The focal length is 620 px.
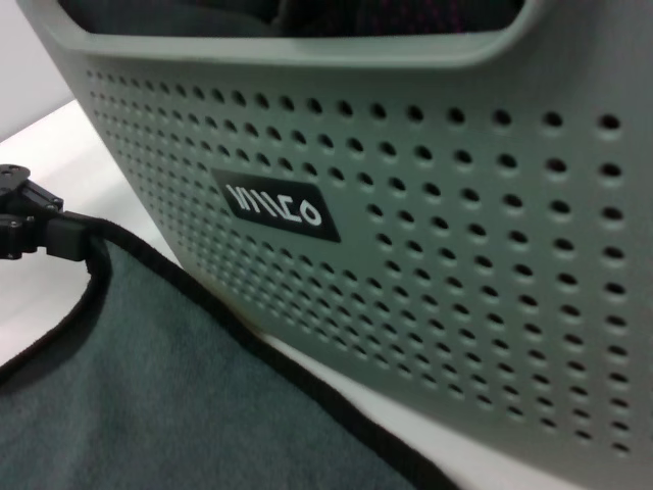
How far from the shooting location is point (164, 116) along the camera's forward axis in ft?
0.736

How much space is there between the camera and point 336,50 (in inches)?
5.80

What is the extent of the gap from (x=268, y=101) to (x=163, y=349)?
18.4cm

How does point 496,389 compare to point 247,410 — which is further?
point 247,410

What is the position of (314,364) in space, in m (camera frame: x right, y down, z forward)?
(-0.009, 0.056, 0.293)

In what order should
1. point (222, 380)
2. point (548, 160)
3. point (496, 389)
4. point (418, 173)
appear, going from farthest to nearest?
point (222, 380) > point (496, 389) > point (418, 173) > point (548, 160)

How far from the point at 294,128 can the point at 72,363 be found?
0.732 feet

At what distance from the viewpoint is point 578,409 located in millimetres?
182

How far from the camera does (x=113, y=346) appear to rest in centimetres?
33.0

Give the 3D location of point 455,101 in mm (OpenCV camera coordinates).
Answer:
(26, -31, 134)

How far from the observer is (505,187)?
0.143 metres

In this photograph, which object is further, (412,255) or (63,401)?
(63,401)

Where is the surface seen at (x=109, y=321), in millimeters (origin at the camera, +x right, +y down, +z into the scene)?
(-124, 41, 346)

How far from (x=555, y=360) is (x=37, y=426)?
0.831 feet

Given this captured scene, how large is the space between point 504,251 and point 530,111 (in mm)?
43

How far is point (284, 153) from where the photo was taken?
0.617ft

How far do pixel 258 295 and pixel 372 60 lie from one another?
16.3cm

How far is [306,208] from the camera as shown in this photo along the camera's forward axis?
20.0 centimetres

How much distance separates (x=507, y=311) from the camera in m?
0.171

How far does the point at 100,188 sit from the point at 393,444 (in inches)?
15.41

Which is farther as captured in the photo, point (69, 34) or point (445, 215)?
point (69, 34)

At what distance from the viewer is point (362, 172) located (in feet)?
0.558

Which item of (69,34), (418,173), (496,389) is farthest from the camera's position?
(69,34)
